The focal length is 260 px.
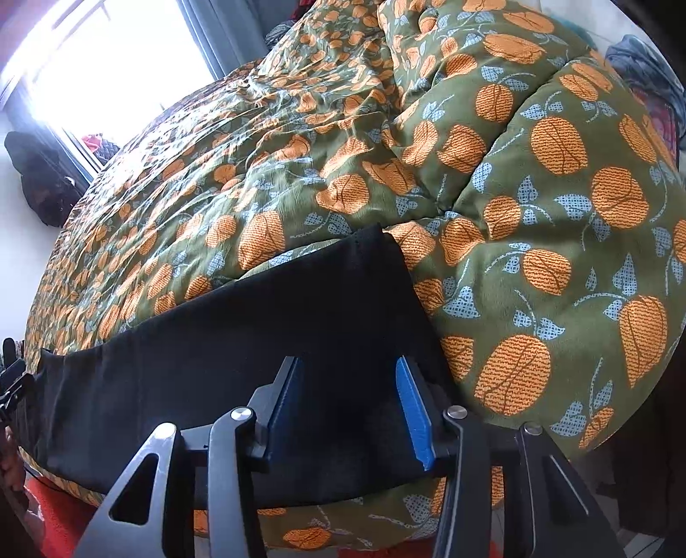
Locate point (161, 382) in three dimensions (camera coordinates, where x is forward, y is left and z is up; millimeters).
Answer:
(154, 138, -66)

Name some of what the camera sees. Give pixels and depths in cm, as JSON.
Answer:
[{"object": "quilt", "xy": [536, 215], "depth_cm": 11.9}]

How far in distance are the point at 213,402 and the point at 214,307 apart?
0.206 ft

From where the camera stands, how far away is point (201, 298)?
6.62 inches

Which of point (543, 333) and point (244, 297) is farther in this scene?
point (244, 297)

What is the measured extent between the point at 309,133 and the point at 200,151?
30.7 cm

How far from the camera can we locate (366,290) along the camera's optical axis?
0.440 feet

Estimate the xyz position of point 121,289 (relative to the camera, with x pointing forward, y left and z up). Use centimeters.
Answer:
(25.7, 30.1, 0.6)

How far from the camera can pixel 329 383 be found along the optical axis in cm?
12.2

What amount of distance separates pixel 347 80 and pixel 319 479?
574 mm

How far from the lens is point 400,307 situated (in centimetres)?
12.7

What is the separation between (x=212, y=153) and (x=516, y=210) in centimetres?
46.3

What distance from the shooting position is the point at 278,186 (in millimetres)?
231

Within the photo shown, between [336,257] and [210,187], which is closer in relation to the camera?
[336,257]

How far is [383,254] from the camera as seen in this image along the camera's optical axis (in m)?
0.139

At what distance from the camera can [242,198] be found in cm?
24.8

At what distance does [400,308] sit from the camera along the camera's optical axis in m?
0.127

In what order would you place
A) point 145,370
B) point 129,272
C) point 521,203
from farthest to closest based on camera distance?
point 129,272 → point 145,370 → point 521,203
